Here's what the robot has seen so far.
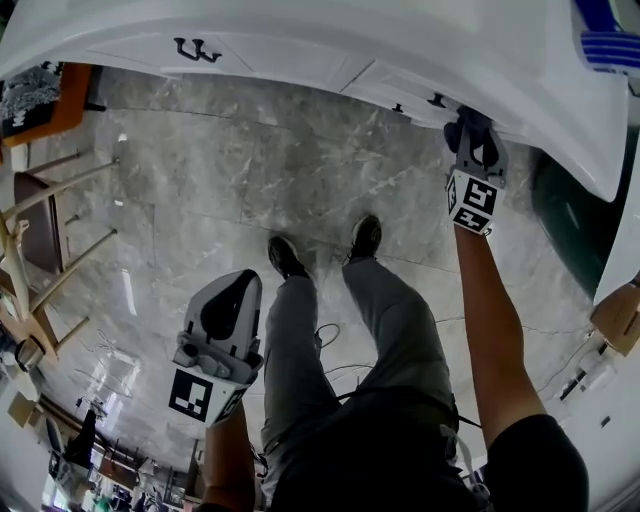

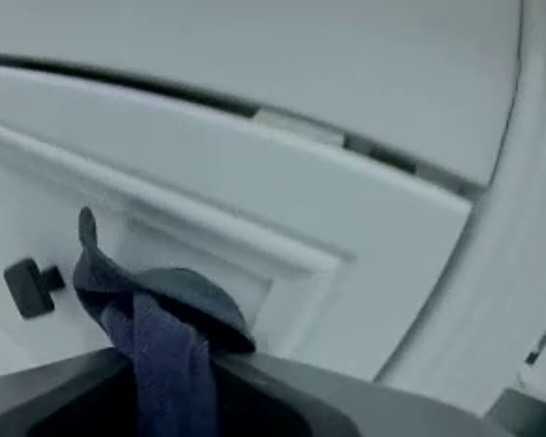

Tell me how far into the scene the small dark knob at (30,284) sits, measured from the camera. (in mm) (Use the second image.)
100
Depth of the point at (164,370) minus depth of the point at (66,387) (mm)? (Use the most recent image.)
25
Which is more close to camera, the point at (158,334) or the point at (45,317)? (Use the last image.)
point at (158,334)
